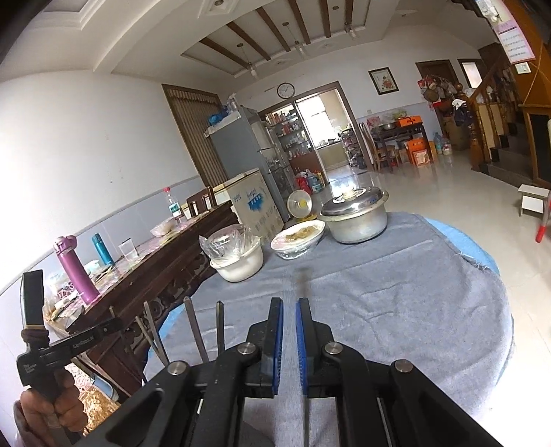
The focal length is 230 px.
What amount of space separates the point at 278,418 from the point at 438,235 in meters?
0.519

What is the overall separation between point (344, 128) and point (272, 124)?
1.536 metres

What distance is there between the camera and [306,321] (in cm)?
9.4

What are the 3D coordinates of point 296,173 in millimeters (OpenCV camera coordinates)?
(433, -1027, 4600)

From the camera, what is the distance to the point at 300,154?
4.662m

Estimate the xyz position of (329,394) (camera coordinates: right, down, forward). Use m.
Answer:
(0.019, 0.060, 0.061)

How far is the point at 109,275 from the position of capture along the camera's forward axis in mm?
760

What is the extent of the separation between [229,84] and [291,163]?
2.130 metres

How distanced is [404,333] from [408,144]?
13.939 feet

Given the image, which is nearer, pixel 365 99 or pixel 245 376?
pixel 245 376

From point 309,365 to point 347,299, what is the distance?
14.97 inches

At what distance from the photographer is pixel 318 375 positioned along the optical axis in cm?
6.5

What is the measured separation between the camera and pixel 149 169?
1.973 metres

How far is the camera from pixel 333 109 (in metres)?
4.321

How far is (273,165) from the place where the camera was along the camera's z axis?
3.368 m

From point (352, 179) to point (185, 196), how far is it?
3184 millimetres

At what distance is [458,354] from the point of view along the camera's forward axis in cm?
18.6

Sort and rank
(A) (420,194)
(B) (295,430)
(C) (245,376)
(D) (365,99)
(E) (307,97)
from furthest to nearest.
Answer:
(E) (307,97) > (D) (365,99) > (A) (420,194) > (B) (295,430) > (C) (245,376)

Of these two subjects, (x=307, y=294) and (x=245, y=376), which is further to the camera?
(x=307, y=294)

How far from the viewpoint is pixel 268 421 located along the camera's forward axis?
0.225 meters

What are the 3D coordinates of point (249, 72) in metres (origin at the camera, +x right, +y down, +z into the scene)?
(-0.530, -2.948, 3.667)

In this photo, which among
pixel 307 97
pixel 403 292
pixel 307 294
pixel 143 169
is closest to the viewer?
pixel 403 292
